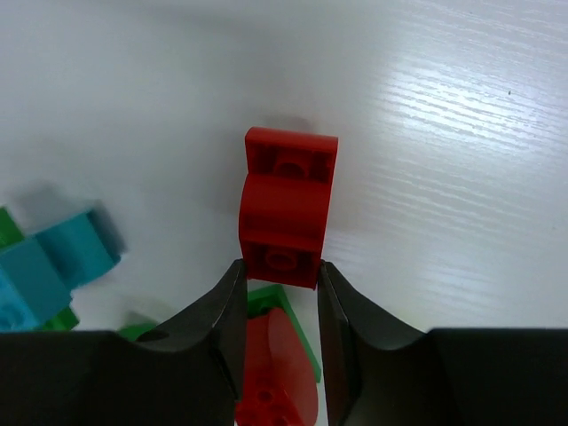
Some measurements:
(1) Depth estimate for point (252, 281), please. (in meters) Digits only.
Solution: 0.116
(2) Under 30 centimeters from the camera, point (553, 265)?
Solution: Yep.
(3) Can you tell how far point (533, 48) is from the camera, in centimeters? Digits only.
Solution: 13.2
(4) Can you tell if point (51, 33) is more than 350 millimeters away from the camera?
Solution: Nope.
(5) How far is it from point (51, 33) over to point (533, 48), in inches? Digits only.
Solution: 8.0
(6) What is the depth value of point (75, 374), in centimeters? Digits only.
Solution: 3.1
